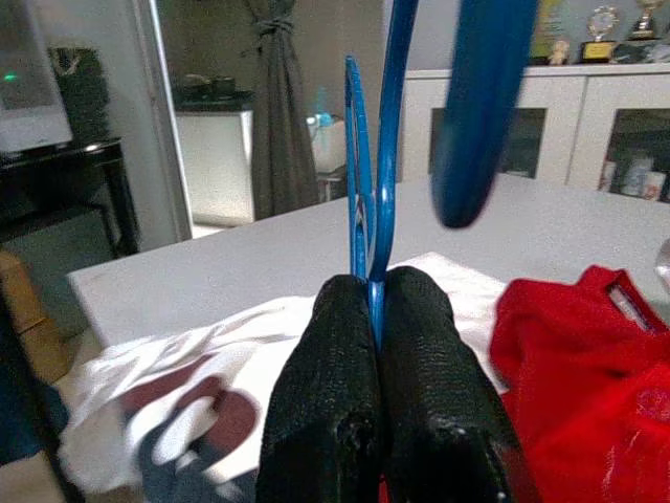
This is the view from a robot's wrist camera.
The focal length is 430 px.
| camera depth of pixel (x=203, y=363) (mm) | 279 |
| deeper object, pixel (x=192, y=450) vs pixel (x=252, y=388) | pixel (x=252, y=388) |
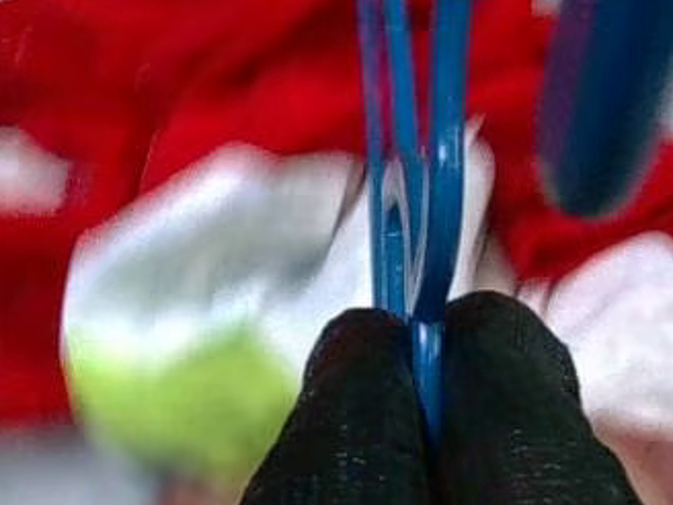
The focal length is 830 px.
| camera depth of pixel (x=503, y=253) (mm) | 305 |
| deeper object, pixel (x=70, y=11) vs pixel (x=610, y=415) | pixel (x=70, y=11) |
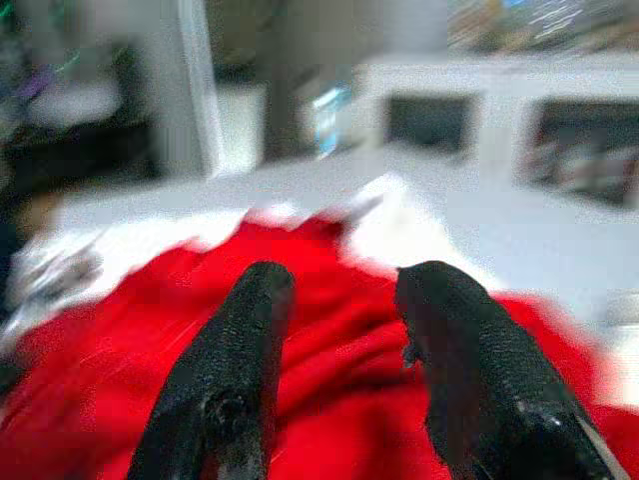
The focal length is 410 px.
| camera depth of pixel (x=588, y=44) (mm) | 1005 |
| deeper object, pixel (x=344, y=220) vs the red cloth @ (x=328, y=329) | pixel (x=344, y=220) |
